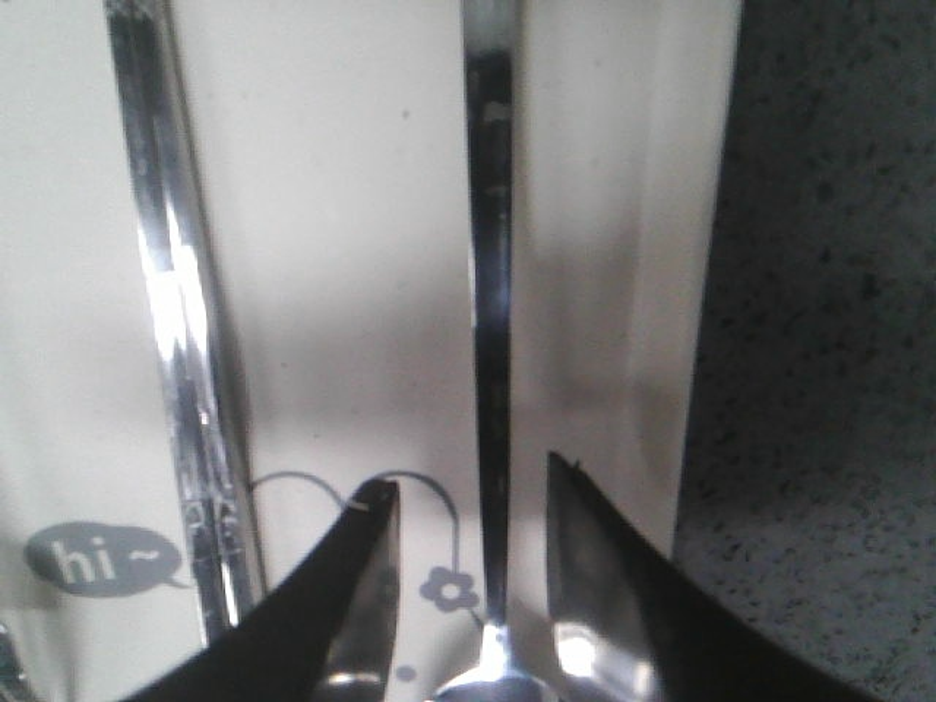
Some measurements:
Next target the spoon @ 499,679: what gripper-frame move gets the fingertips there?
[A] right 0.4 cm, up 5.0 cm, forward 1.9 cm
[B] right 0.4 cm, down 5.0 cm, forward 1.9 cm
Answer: B
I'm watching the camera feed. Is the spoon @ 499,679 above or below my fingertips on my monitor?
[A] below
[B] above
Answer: A
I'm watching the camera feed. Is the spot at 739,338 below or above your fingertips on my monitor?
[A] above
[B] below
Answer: A
